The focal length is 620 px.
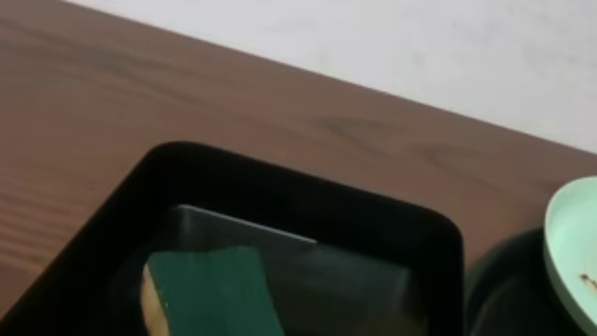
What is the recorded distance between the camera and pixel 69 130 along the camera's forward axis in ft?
1.484

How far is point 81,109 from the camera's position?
0.477m

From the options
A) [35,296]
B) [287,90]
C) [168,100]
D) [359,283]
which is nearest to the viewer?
[35,296]

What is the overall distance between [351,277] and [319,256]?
25mm

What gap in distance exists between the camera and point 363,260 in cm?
38.7

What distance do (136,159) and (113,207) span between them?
0.365 feet

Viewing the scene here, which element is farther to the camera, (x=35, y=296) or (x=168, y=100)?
(x=168, y=100)

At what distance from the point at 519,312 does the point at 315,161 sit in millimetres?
192

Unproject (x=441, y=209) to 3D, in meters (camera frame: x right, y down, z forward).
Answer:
(0.108, 0.031, 0.458)

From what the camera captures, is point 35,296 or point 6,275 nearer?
point 35,296

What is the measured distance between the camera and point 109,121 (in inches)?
18.57

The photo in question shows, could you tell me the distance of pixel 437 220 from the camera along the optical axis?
0.363 m

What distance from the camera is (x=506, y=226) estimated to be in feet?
1.496

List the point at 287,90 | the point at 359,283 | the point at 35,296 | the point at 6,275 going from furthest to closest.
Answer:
the point at 287,90, the point at 359,283, the point at 6,275, the point at 35,296

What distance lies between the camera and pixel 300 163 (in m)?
0.474

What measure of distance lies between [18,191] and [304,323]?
18.6 cm

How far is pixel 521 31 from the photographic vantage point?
55.7 centimetres

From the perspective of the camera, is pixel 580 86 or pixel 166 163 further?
pixel 580 86

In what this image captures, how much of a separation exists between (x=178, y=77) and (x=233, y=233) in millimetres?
214

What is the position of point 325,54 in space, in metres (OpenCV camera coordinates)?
(0.028, -0.110, 0.610)

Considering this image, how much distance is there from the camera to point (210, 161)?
380mm

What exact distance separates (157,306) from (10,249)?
0.105 metres

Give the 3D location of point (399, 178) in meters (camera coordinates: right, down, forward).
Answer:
(0.080, 0.008, 0.484)
